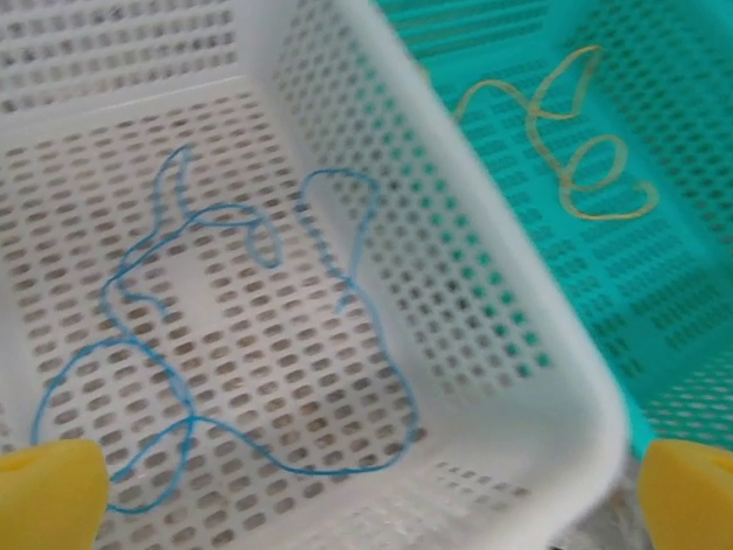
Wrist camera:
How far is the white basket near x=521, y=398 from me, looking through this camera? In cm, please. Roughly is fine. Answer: 25 centimeters
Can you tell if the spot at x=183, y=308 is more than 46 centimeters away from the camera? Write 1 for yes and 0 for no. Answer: 0
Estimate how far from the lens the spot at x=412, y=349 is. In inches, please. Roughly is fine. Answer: 12 inches
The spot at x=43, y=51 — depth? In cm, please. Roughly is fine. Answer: 29 centimeters
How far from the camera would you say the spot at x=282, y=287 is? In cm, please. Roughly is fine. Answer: 31 centimeters
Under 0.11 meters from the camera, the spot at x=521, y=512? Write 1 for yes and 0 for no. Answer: 0
